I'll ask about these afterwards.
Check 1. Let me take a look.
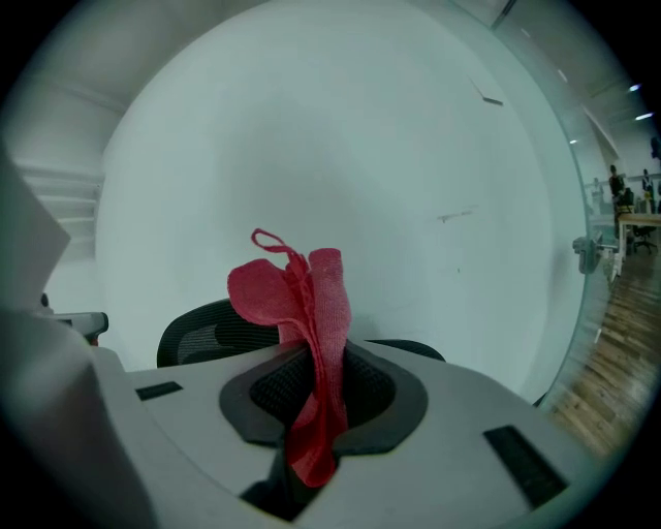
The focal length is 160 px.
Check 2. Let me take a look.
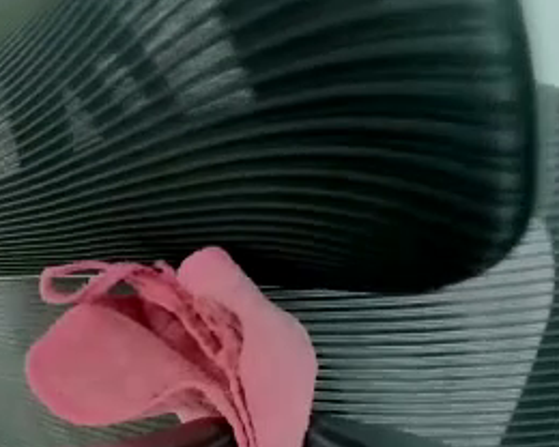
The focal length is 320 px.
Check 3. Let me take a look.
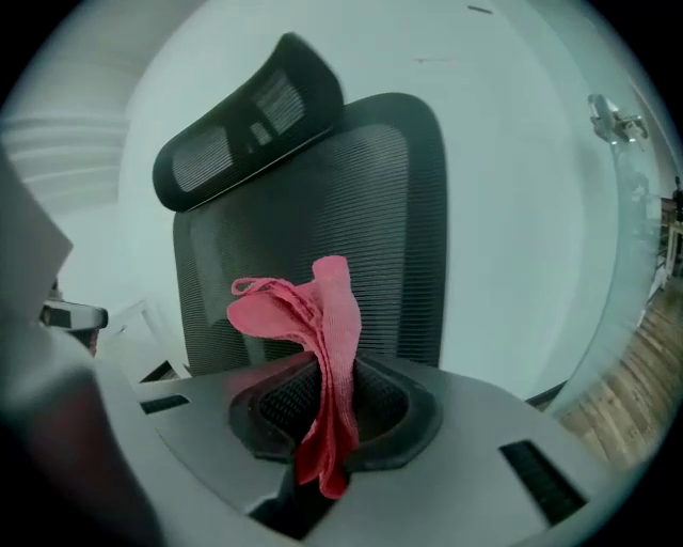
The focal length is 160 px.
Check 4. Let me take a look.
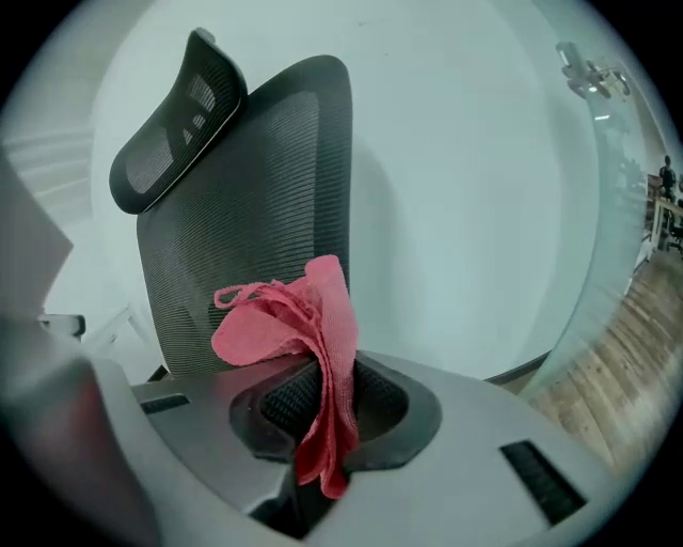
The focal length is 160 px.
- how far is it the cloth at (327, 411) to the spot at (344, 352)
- 4.5 centimetres
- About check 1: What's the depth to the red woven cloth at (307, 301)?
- 9.7 centimetres
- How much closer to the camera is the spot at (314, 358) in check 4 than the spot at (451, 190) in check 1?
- 13.3 centimetres
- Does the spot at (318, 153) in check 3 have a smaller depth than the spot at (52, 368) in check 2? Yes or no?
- no
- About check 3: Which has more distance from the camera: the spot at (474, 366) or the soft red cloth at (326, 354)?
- the spot at (474, 366)
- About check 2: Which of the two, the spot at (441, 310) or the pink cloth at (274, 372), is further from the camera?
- the spot at (441, 310)
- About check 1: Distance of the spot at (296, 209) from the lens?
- 25.7 centimetres
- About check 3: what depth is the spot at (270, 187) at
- 19.7 centimetres
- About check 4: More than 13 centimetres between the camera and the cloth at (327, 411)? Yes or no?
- no
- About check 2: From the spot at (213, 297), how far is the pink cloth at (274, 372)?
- 2.9 centimetres
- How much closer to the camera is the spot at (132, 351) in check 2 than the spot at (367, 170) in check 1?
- 13.2 centimetres
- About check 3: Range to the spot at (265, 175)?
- 19.6 centimetres
